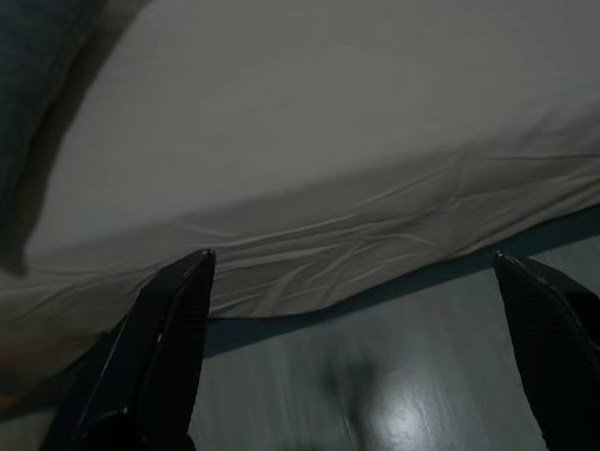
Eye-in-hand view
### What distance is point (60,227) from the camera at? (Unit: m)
About 0.356 m

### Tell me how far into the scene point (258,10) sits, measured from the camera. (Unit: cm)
About 43.9 cm

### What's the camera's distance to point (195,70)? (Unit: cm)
About 41.1 cm

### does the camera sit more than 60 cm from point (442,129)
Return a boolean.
False

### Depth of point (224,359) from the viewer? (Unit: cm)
About 74.5 cm

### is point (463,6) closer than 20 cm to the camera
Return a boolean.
False

